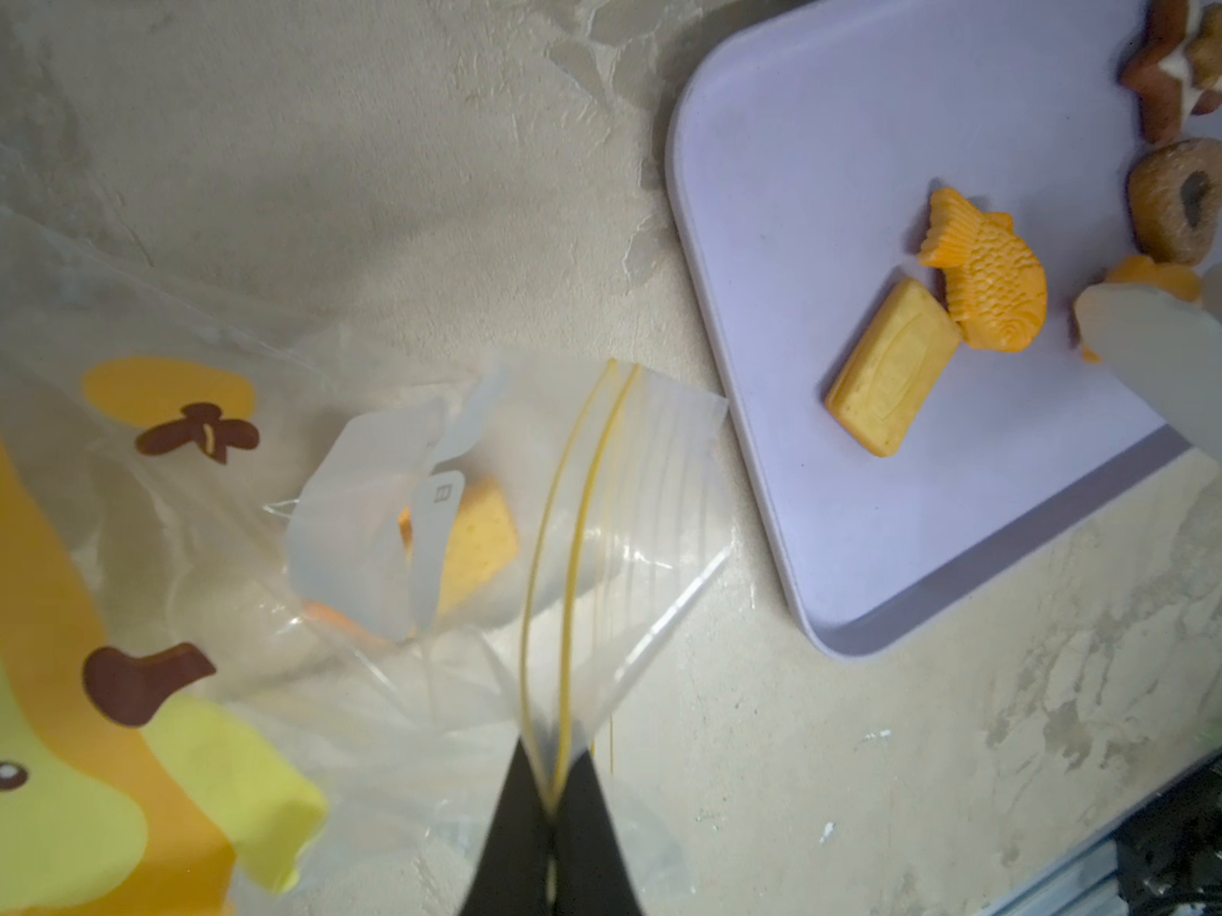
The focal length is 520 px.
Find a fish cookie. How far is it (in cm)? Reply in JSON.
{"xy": [986, 261], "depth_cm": 19.5}
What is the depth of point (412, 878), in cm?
19.4
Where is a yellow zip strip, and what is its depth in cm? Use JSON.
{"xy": [564, 748], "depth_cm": 8.4}
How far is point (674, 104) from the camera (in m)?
0.168
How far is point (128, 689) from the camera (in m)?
0.150
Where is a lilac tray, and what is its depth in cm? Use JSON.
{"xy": [851, 105], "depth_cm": 18.3}
